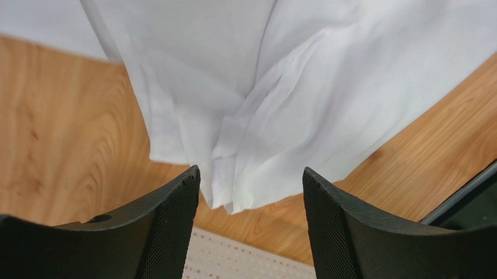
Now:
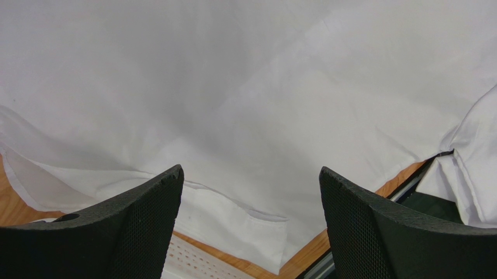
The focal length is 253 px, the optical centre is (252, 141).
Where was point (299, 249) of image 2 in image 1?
hidden
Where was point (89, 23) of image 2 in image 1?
[89, 43]
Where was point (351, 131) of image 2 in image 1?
[423, 102]
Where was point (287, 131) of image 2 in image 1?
[337, 118]
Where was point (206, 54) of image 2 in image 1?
[222, 47]
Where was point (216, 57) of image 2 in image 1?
[234, 48]
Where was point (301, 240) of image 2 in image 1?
hidden
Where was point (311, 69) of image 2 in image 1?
[360, 35]
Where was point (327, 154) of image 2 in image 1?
[392, 135]
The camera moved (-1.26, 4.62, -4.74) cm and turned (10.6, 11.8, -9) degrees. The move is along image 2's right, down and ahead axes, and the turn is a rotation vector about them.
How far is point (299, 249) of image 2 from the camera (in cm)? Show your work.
In image 1: hidden, so can't triangulate
Estimated depth ≈ 36.7 cm
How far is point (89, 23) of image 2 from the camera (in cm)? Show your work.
In image 1: (89, 43)
Lens distortion: small
Without the rotation = (89, 43) rotated by (-10.6, -11.8, 9) degrees = (35, 52)
Parallax in x = 35 − 89 = -54 px
Pixels from centre = 35 − 252 = -217 px
Depth = (focal length × move right − pixels from centre × move ahead) / parallax = (253 × (-1.26) − (-217) × (-4.74)) / (-54) = (-318.78 − 1028.58) / (-54) = -1347.36 / (-54) = 25.0 cm
